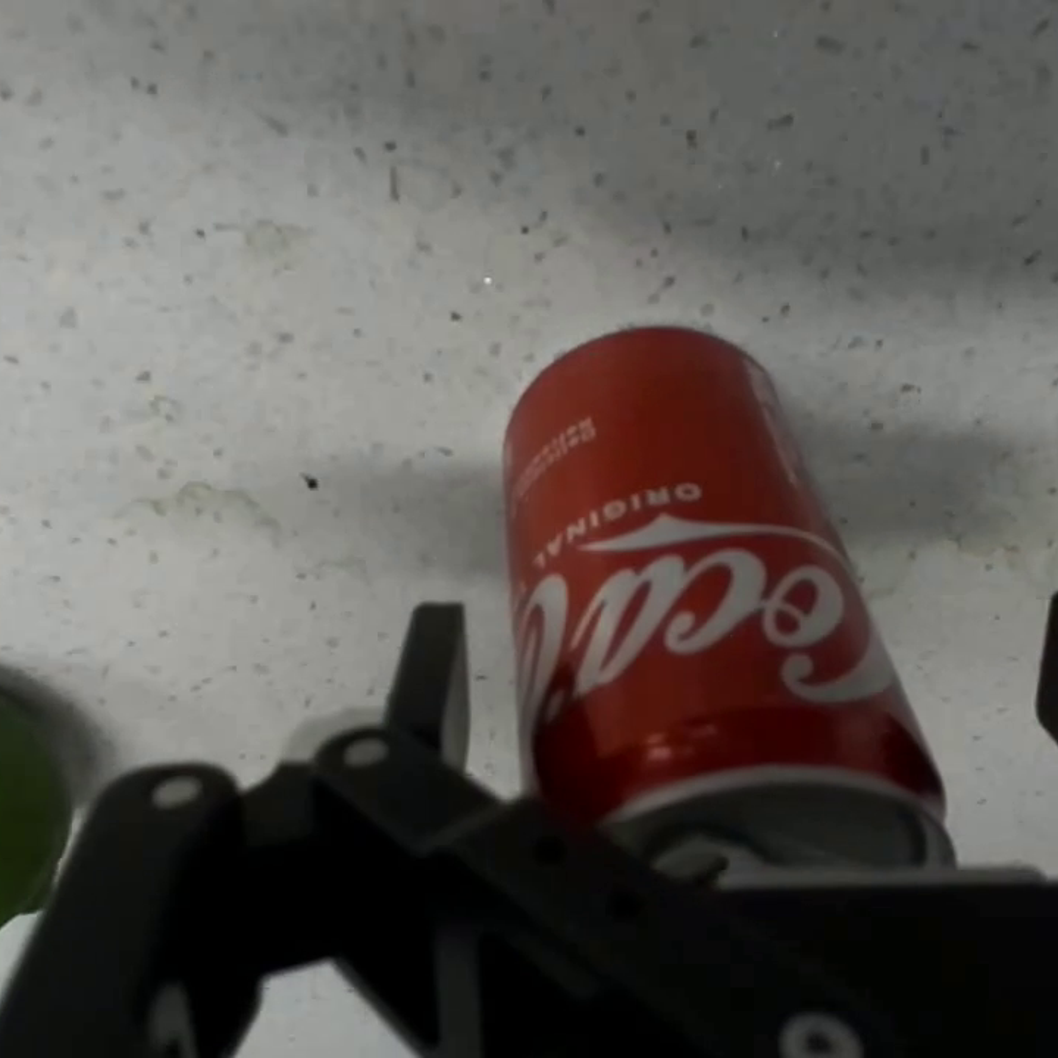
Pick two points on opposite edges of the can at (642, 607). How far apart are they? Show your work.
True span ≈ 5.3 cm
Edge pixels: (514, 617), (858, 591)
Span in the image = √((858 − 514)² + (617 − 591)²) = 345 px
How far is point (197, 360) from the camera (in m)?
0.196
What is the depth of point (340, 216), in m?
0.180
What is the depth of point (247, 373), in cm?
19.8
